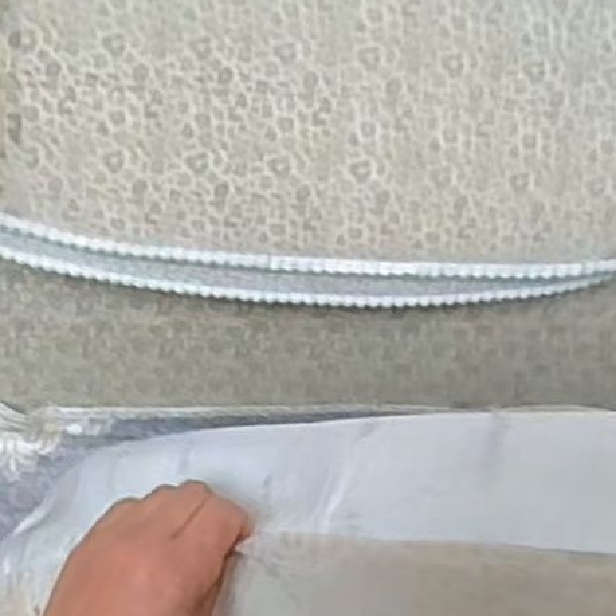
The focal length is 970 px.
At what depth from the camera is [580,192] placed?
785 millimetres

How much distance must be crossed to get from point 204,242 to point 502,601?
0.475 metres

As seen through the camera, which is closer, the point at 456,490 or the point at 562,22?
the point at 456,490

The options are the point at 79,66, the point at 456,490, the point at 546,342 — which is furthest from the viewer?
the point at 546,342

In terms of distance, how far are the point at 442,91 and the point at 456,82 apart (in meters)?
0.013

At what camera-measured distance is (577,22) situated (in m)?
0.769

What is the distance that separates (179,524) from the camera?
1.546 ft

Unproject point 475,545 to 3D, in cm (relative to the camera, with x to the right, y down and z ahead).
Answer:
(6.7, 9.4, 37.8)

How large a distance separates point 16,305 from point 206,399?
0.235 m

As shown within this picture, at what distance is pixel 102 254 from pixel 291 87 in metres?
0.202

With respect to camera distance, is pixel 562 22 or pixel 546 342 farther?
pixel 546 342

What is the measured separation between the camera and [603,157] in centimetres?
77.9

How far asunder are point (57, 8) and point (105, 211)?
0.144 meters

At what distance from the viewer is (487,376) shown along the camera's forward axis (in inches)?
43.55

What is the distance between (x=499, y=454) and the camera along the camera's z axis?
417 mm

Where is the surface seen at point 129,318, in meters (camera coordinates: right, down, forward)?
(-0.186, 0.013, 1.023)

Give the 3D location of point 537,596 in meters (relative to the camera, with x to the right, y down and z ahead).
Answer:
(0.087, 0.109, 0.358)

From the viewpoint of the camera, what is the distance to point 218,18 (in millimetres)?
747

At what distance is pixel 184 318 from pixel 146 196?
0.287 meters

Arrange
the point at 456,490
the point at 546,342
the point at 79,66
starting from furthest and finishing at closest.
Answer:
1. the point at 546,342
2. the point at 79,66
3. the point at 456,490

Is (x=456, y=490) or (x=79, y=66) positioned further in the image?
(x=79, y=66)

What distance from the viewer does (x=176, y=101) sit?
0.745 metres

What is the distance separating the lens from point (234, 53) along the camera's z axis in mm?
747
